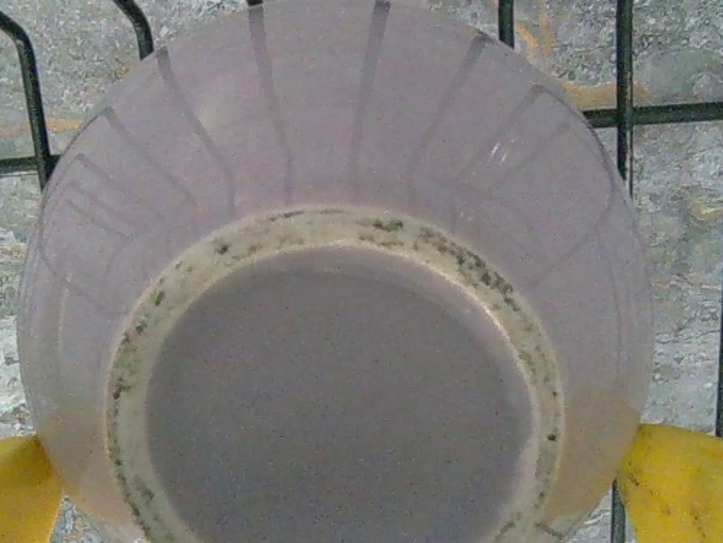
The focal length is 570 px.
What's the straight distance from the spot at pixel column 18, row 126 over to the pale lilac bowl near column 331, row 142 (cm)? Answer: I get 11.7 centimeters.
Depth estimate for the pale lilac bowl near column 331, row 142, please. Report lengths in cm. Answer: I'd estimate 6.2 centimeters.
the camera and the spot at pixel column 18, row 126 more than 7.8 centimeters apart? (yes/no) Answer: yes
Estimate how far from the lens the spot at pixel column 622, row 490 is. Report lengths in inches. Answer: It's roughly 3.9 inches from the lens.
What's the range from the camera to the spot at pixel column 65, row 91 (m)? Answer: Depth: 0.137 meters.
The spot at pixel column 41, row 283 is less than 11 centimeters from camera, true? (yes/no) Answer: yes
